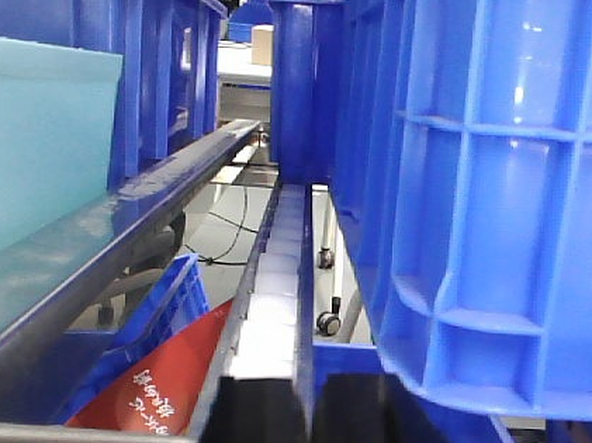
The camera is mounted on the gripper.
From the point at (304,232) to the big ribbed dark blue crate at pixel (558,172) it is 34.4 cm.
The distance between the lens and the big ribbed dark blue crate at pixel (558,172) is 19.4 cm.
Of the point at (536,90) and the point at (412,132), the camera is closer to the point at (536,90).
